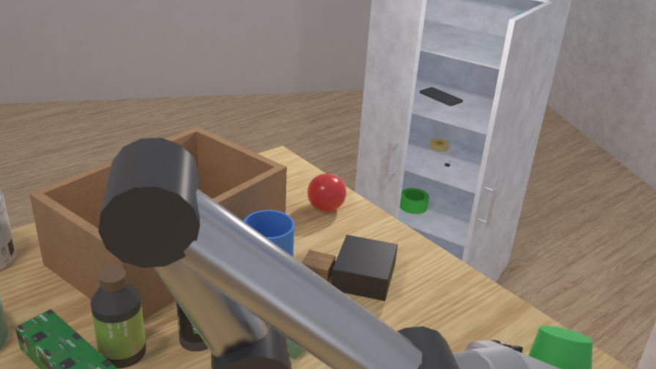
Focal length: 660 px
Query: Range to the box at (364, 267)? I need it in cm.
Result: roughly 92.5 cm
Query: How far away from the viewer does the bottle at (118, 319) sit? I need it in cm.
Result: roughly 75.2 cm
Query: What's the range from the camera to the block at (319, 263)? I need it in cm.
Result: roughly 95.0 cm
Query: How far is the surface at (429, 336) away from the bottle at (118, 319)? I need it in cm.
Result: roughly 37.3 cm
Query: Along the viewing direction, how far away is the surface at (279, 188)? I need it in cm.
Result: roughly 100.1 cm
